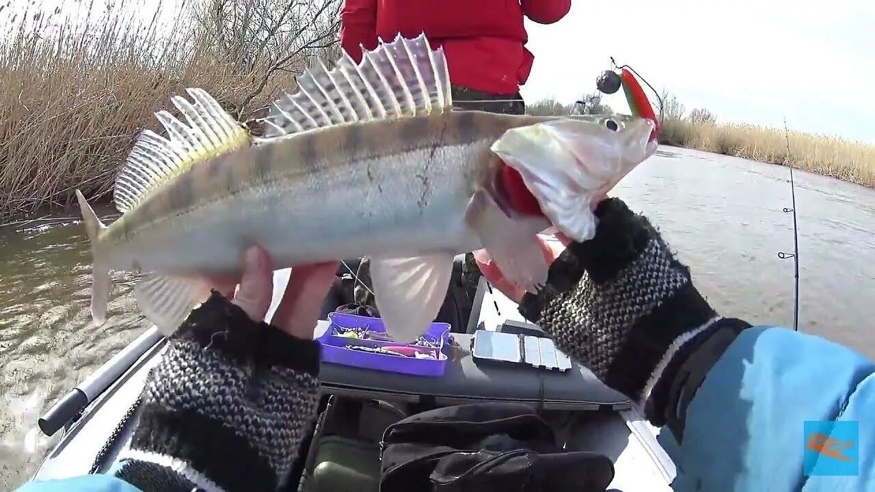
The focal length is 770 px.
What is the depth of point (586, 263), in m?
1.029
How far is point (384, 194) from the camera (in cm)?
98.5
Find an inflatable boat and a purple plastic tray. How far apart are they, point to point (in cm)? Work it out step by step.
Inflatable boat: pixel (375, 410), depth ≈ 164.6 cm
Purple plastic tray: pixel (380, 360), depth ≈ 157.1 cm
Gap across the image ≈ 11.8 cm
Depth gap = 164.6 - 157.1 = 7.5 cm
Distance = sqrt(gap across the image^2 + depth gap^2) = sqrt(11.8^2 + 7.5^2) = 14.0 cm
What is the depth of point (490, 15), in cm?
189.7
